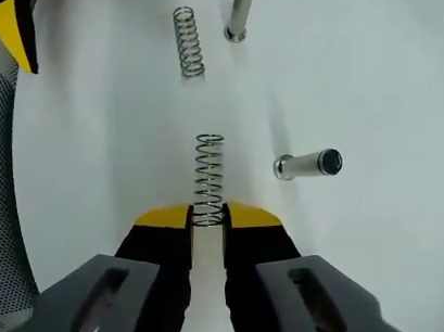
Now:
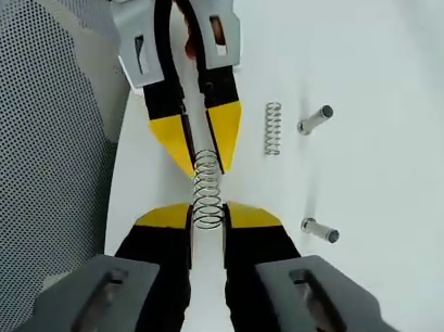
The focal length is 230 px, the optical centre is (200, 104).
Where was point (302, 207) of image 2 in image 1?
[267, 141]
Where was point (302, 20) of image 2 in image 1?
out of view
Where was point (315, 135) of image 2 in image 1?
[252, 41]
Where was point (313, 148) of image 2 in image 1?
[256, 56]
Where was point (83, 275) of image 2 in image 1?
on the gripper
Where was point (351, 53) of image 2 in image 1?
out of view
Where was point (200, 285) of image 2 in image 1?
hidden
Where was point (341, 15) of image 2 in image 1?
out of view
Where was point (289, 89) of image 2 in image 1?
out of view
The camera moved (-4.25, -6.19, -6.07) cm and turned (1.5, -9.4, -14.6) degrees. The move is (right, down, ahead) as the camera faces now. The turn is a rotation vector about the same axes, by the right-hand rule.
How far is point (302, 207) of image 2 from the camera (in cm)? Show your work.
Same point in image 1: (267, 141)
Lens distortion: too large to triangulate
Estimated depth ≈ 19.7 cm
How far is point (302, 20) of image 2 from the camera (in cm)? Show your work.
Same point in image 1: out of view, so can't triangulate
Estimated depth ≈ 27.0 cm
